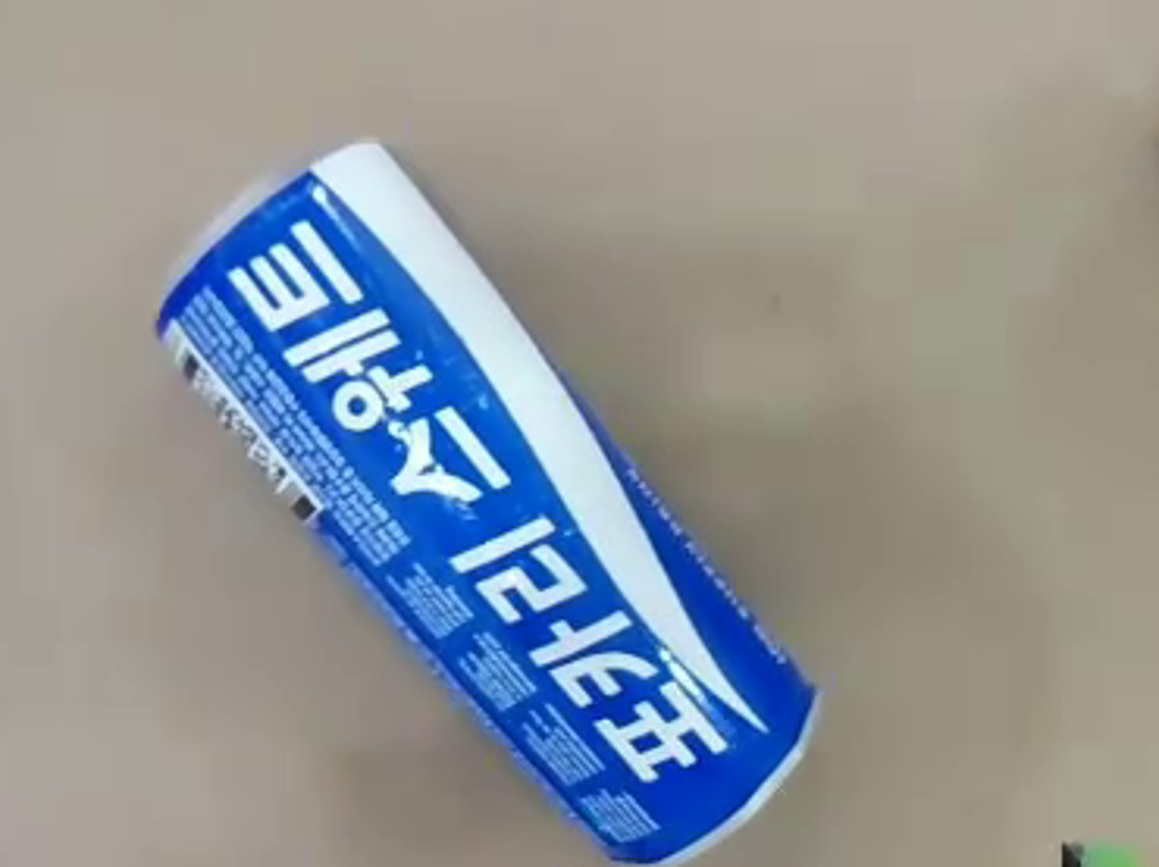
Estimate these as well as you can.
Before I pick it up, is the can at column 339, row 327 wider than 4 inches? nope
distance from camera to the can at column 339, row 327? 16.3 centimeters
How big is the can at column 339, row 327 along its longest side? 12.7 centimeters
